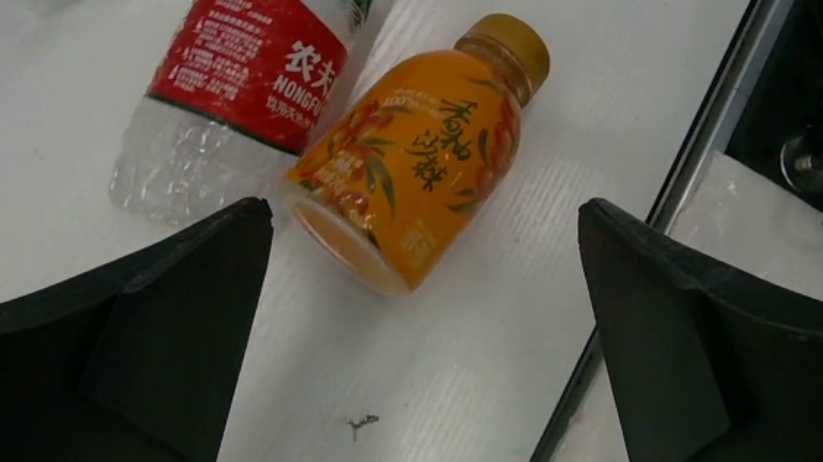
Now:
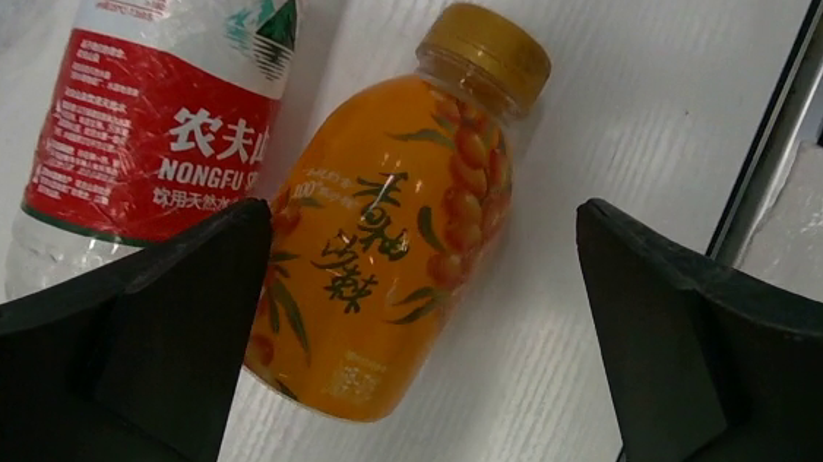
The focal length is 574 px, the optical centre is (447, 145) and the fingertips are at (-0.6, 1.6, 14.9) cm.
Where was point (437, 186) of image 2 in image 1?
[492, 118]
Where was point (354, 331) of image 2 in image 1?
[426, 204]
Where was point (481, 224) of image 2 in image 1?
[506, 158]
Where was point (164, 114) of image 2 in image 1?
[286, 42]
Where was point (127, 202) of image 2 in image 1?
[249, 101]
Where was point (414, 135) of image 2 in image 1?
[481, 81]
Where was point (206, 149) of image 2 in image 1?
[306, 76]
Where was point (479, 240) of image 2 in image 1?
[502, 170]
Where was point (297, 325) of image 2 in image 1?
[388, 189]
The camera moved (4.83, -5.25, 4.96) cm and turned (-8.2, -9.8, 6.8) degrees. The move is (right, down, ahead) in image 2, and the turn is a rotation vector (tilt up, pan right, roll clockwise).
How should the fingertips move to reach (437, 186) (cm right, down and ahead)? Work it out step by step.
In image 1: (492, 118)
Lens distortion: small
Without the rotation = (492, 118) rotated by (8.2, 9.8, -6.8) degrees = (586, 21)
Parallax in y = 21 - 186 = -165 px
Pixels from centre = 21 - 145 = -124 px
Depth = (focal length × move down - pixels from centre × move ahead) / parallax = (574 × (-5.25) - (-124) × 4.96) / (-165) = (-3013.5 - (-615.04)) / (-165) = -2398.46 / (-165) = 14.5 cm
Right of the camera = (x - centre x) × depth / focal length = (437 - 447) × 14.5 / 574 = -0.3 cm
Down from the camera = (y - centre y) × depth / focal length = (186 - 145) × 14.5 / 574 = 1.0 cm
From the fingertips = (right, down, depth) - fingertips = (-0.3, 1.0, 14.5) - (-0.6, 1.6, 14.9) = (0.3, -0.6, -0.4) cm
Is that point where the fingertips would close? yes
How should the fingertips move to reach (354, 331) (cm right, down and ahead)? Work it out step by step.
In image 1: (426, 204)
Lens distortion: small
Without the rotation = (426, 204) rotated by (8.2, 9.8, -6.8) degrees = (527, 118)
Parallax in y = 118 - 331 = -213 px
Pixels from centre = 118 - 145 = -27 px
Depth = (focal length × move down - pixels from centre × move ahead) / parallax = (574 × (-5.25) - (-27) × 4.96) / (-213) = (-3013.5 - (-133.92)) / (-213) = -2879.58 / (-213) = 13.5 cm
Right of the camera = (x - centre x) × depth / focal length = (354 - 447) × 13.5 / 574 = -2.2 cm
Down from the camera = (y - centre y) × depth / focal length = (331 - 145) × 13.5 / 574 = 4.4 cm
From the fingertips = (right, down, depth) - fingertips = (-2.2, 4.4, 13.5) - (-0.6, 1.6, 14.9) = (-1.6, 2.8, -1.4) cm
Is that point where the fingertips would close? maybe
